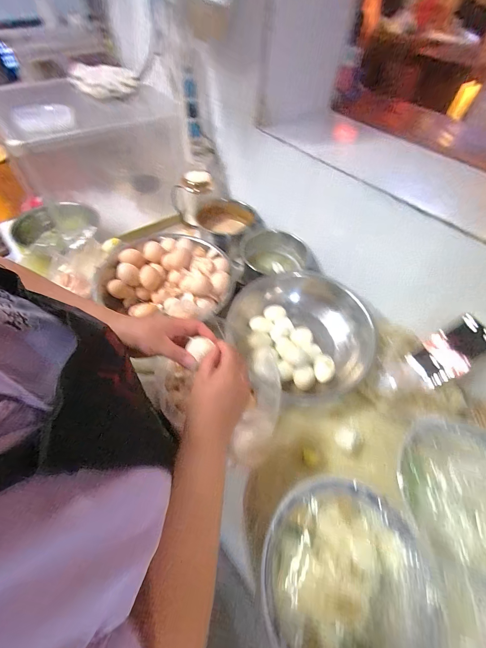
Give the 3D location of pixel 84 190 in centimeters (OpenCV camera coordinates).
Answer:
(-63.4, -53.2, 108.1)

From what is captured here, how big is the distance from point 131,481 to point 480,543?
0.420m

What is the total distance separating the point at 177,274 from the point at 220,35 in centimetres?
53.4

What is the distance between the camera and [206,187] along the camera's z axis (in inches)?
31.41

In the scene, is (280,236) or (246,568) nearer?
(246,568)

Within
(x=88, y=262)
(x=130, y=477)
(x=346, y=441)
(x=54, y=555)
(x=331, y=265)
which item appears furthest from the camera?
(x=331, y=265)

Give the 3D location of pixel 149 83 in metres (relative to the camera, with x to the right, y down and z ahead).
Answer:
(-0.298, -0.764, 0.859)

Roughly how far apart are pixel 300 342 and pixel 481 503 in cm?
35.8

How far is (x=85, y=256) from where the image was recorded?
0.599m

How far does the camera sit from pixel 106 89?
2.736ft

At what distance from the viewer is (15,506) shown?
15.0 cm

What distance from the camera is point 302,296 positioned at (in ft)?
2.060

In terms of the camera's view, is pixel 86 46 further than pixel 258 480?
Yes

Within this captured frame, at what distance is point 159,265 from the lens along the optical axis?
0.638 metres

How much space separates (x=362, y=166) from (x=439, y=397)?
73.9 cm

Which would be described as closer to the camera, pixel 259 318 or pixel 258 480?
pixel 258 480

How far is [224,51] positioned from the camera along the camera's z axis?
0.612 m

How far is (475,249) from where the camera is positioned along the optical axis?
1.559 feet

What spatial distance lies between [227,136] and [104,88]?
0.425 m

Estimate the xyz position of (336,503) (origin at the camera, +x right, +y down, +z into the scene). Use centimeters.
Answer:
(13.7, 26.0, 39.4)

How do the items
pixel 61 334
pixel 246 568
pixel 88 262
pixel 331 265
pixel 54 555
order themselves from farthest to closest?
1. pixel 331 265
2. pixel 88 262
3. pixel 246 568
4. pixel 61 334
5. pixel 54 555

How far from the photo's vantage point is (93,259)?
606 millimetres

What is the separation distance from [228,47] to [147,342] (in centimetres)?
69.1
